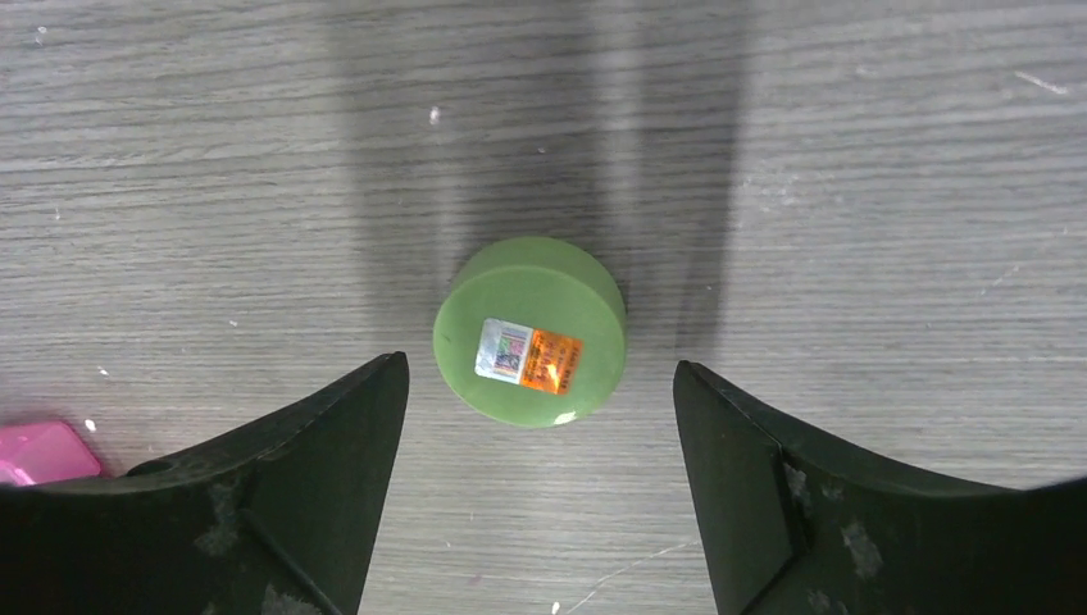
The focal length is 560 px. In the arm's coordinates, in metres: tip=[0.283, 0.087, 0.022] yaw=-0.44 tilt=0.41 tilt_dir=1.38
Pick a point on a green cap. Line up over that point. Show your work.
Green cap: at (530, 323)
Going straight down, the gripper lands at: (535, 371)
Gap right in the image ≈ 0.000 m
Gap up in the image ≈ 0.017 m
Image right, in the arm's axes = (cos(yaw), sin(yaw)) = (cos(-0.44), sin(-0.44)) = (0.905, -0.426)
Image up, in the arm's axes = (-sin(yaw), cos(yaw)) = (0.426, 0.905)
Move = gap right × image right + gap up × image up = 0.000 × (0.905, -0.426) + 0.017 × (0.426, 0.905) = (0.007, 0.015) m
New position = tip + move = (0.283, 0.087) + (0.007, 0.015) = (0.290, 0.102) m
Length of the move = √(0.007² + 0.015²) = 0.017 m
Lined up before the move (within 0.02 m)? 0.017 < 0.02, so yes
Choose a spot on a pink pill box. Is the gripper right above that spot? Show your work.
Pink pill box: at (46, 455)
Going straight down, the gripper lands at: (535, 371)
Gap right in the image ≈ -0.166 m
Gap up in the image ≈ -0.046 m
Image right, in the arm's axes = (cos(yaw), sin(yaw)) = (cos(-0.44), sin(-0.44)) = (0.905, -0.426)
Image up, in the arm's axes = (-sin(yaw), cos(yaw)) = (0.426, 0.905)
Move = gap right × image right + gap up × image up = -0.166 × (0.905, -0.426) + (-0.046) × (0.426, 0.905) = (-0.170, 0.029) m
New position = tip + move = (0.283, 0.087) + (-0.170, 0.029) = (0.113, 0.116) m
Length of the move = √((-0.170)² + 0.029²) = 0.172 m
Lined up (within 0.02 m)? 0.172 ≥ 0.02, so no
